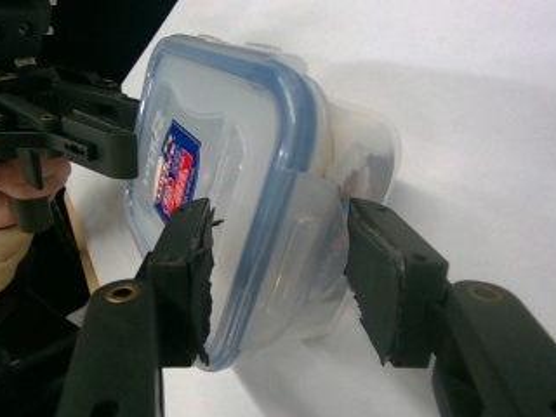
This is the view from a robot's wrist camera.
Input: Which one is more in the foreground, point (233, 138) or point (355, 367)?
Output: Point (233, 138).
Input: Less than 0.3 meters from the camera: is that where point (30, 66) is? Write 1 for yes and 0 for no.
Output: 1
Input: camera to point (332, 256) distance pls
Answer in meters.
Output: 0.106 meters.
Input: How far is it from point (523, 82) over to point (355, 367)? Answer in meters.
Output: 0.113 meters.
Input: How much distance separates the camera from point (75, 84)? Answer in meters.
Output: 0.230 meters.
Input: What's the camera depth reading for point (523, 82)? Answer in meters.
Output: 0.136 meters.
